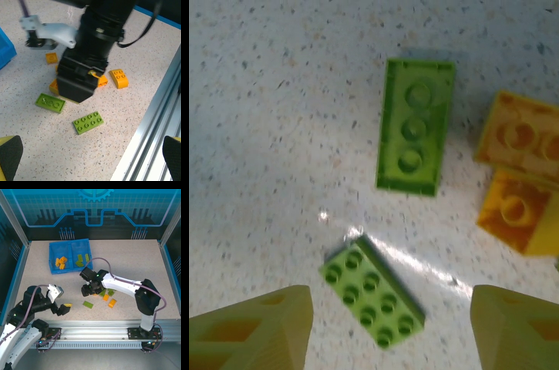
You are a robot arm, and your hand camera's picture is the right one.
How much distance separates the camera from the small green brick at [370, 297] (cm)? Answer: Around 17.5 centimeters.
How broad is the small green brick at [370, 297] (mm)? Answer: Around 34 millimeters.
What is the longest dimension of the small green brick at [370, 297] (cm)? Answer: Around 6.3 centimeters.
